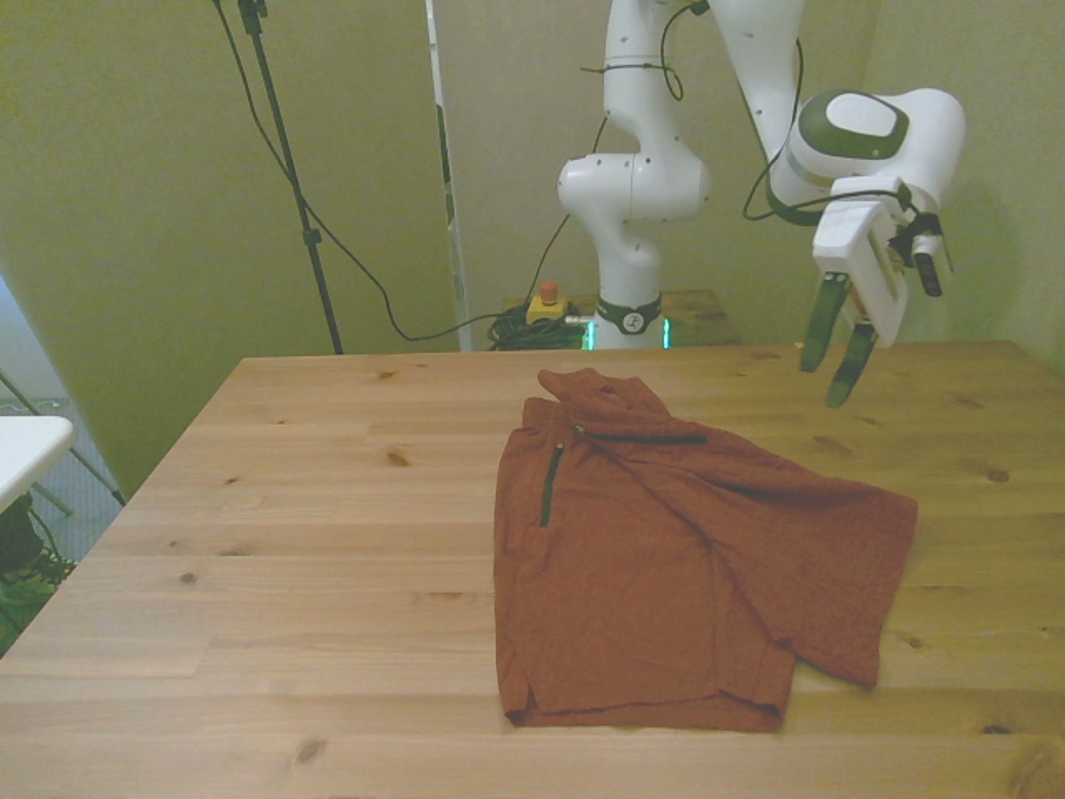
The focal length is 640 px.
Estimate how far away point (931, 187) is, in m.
0.659
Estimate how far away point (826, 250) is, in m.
0.618
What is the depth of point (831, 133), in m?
0.672
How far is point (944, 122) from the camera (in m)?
0.668
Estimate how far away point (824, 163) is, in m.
0.692
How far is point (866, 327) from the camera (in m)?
0.708
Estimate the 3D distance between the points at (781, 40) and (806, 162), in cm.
19.0
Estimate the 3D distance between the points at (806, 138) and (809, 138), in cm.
0.4
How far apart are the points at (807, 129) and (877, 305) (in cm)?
20.2
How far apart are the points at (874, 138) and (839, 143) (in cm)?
3.2
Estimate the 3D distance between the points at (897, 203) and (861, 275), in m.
0.074
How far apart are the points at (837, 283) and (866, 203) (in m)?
0.078
